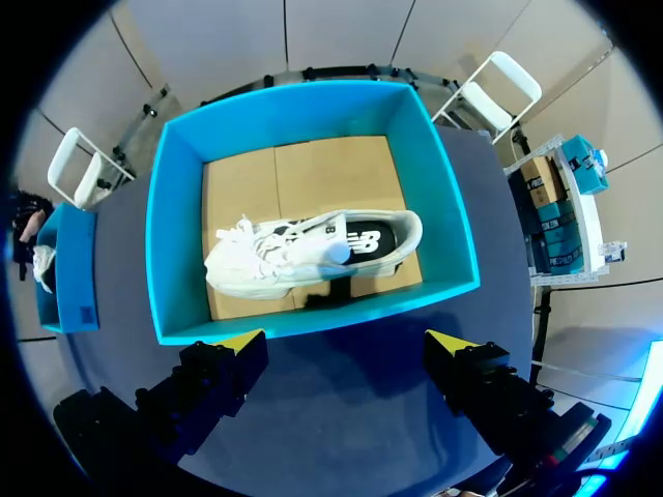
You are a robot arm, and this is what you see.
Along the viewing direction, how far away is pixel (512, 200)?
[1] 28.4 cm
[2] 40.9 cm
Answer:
[2] 40.9 cm
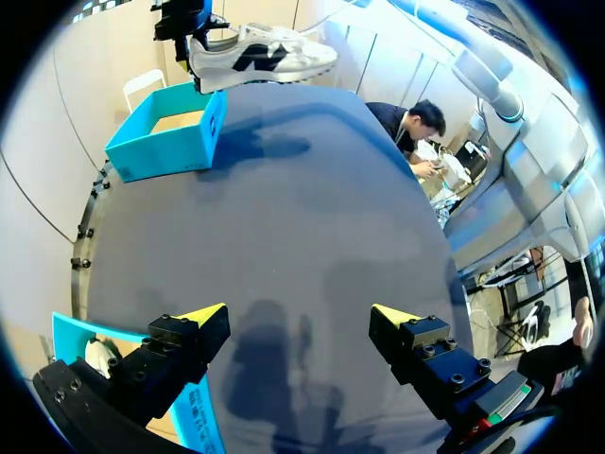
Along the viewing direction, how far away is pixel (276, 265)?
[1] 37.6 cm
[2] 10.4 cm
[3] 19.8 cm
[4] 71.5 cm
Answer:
[1] 37.6 cm
